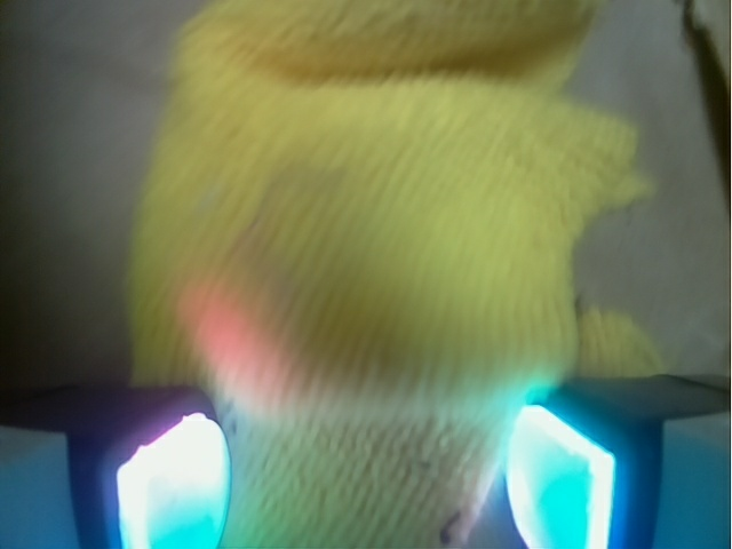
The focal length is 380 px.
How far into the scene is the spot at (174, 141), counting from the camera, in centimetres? Approx. 8.7 centimetres.
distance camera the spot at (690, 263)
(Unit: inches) Approx. 3.7 inches.
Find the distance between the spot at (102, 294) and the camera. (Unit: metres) Approx. 0.086 metres.
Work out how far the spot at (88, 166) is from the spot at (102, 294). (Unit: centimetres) Approx. 3.0 centimetres.
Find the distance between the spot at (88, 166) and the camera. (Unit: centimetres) Approx. 8.5 centimetres.
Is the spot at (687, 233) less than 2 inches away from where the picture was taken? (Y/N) N.
